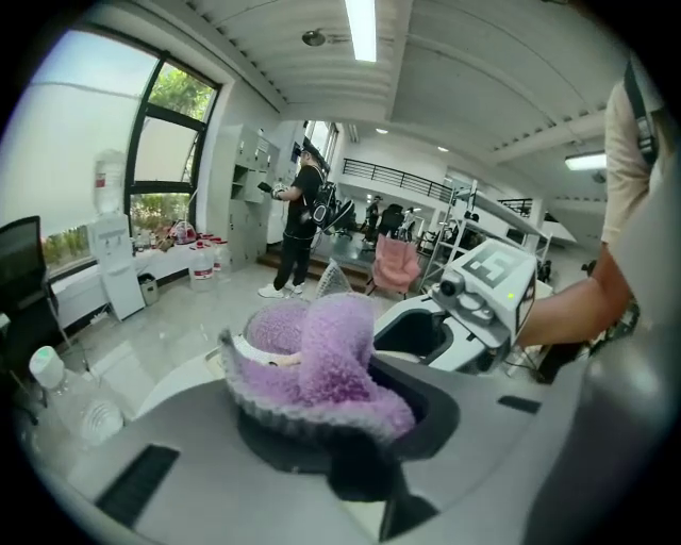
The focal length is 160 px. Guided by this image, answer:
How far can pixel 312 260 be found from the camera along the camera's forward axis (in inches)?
103.18

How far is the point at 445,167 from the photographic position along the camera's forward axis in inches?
247.60

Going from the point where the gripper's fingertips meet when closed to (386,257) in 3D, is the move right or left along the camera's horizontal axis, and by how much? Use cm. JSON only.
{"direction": "right", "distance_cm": 69.2}

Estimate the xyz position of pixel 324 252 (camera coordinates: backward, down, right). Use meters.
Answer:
(-3.080, -0.418, -0.368)

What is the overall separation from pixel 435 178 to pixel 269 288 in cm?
875.5

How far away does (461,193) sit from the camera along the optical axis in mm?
2058

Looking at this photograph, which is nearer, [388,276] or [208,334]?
[208,334]

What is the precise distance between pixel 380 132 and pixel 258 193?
25.303 ft

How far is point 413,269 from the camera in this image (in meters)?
2.22

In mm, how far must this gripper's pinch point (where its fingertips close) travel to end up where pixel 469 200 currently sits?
2660

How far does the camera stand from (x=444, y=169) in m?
6.34

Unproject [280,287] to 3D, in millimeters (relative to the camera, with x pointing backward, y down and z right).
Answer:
(-1845, 163, -749)

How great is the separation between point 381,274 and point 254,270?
5.978 ft

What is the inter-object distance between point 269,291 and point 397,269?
1.84 meters

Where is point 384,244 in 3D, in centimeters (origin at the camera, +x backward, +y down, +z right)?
(-255.0, -49.1, 68.0)

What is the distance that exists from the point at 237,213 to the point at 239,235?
12.15 inches

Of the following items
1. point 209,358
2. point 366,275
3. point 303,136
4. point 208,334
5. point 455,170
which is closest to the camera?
point 209,358

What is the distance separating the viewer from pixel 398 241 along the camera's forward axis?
259.3 centimetres

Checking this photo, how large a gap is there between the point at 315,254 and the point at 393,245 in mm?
1358

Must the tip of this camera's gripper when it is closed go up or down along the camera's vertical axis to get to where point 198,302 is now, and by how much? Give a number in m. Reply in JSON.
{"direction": "down", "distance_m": 0.229}

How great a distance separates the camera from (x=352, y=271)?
2.64 meters

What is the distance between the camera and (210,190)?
1.55 m

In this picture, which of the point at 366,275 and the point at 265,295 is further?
the point at 366,275

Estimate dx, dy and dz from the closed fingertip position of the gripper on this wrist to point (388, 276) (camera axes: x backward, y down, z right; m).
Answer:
(-2.018, -0.028, 0.614)

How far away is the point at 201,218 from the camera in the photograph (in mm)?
1698

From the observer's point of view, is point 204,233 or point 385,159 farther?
point 385,159

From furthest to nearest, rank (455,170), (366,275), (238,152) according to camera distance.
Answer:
(455,170) → (366,275) → (238,152)
